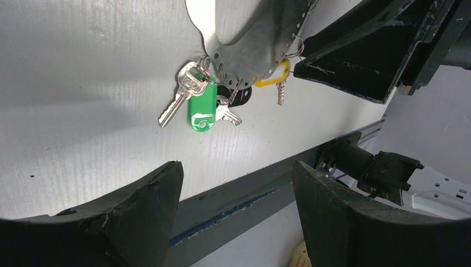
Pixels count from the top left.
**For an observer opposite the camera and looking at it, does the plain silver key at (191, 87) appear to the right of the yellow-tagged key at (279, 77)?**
yes

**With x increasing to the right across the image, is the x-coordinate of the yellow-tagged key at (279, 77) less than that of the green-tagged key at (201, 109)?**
no

